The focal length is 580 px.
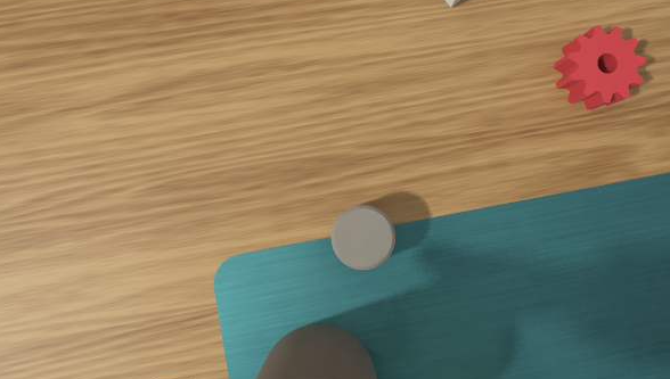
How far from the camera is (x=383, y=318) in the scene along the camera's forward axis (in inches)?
9.98

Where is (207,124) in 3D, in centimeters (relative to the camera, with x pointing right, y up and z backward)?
(-5.6, 2.9, -25.8)

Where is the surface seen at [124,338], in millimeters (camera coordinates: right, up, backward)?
(-89, -63, -255)

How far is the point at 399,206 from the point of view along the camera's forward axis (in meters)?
0.256

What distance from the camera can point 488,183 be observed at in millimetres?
256

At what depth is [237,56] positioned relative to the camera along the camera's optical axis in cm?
25.9

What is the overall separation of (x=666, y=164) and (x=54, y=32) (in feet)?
0.919

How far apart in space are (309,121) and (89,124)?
95 mm

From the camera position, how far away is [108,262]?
25.6 centimetres

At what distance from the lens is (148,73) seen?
259 millimetres

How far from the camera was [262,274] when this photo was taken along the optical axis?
255 mm

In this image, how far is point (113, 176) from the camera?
0.257m

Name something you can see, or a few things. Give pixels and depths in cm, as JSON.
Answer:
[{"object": "gear", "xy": [611, 62], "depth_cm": 24.5}, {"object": "cylinder", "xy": [362, 237], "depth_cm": 22.9}]
